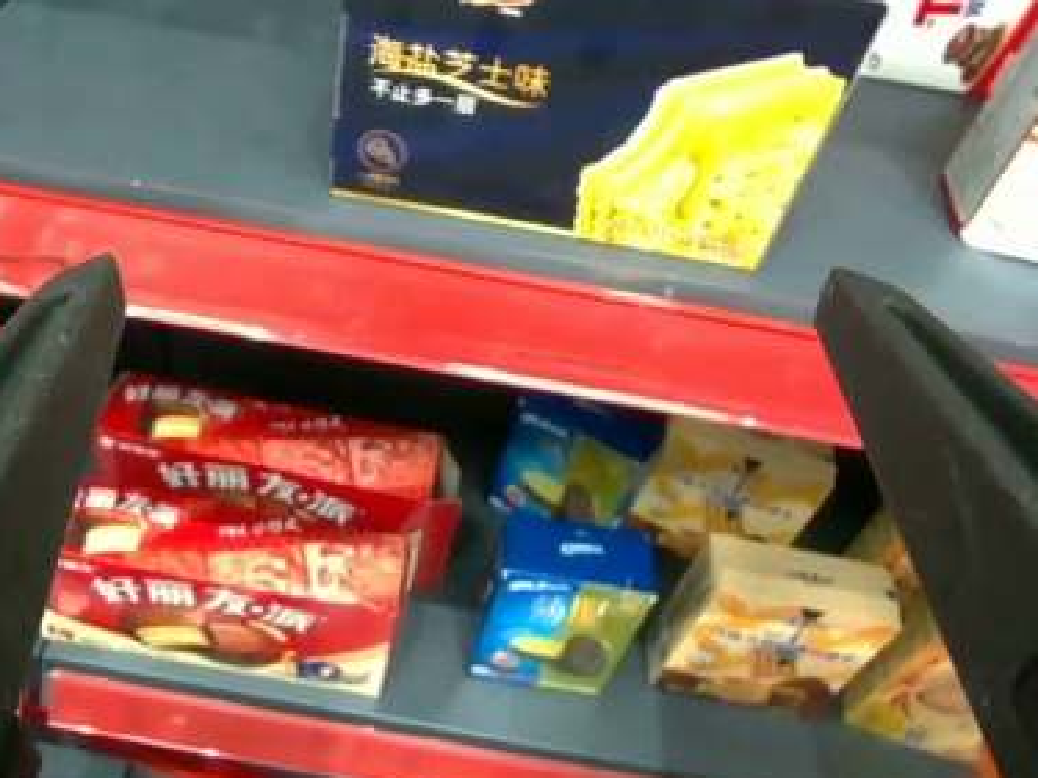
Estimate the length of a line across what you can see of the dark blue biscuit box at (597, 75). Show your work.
Actual size ≈ 13.8 cm
Opposite edges: (346, 28), (833, 119)
Size in pixels = √((833 − 346)² + (119 − 28)²) = 495 px
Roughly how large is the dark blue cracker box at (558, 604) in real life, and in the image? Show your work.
Actual size ≈ 8.3 cm
Opposite edges: (492, 593), (644, 619)
Size in pixels = √((644 − 492)² + (619 − 593)²) = 154 px
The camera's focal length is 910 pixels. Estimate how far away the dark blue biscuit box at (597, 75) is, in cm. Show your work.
Depth = focal length × actual size / size in pixels = 910 × 13.8 / 495 = 25.4 cm
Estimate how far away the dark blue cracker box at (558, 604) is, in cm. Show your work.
Depth = focal length × actual size / size in pixels = 910 × 8.3 / 154 = 49.0 cm
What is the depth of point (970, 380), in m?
0.099
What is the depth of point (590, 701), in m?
0.542
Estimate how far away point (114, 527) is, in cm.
48.6
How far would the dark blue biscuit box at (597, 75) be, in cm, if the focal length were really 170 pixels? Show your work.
Depth = focal length × actual size / size in pixels = 170 × 13.8 / 495 = 4.7 cm
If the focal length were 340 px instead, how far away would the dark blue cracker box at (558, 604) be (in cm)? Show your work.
Depth = focal length × actual size / size in pixels = 340 × 8.3 / 154 = 18.3 cm
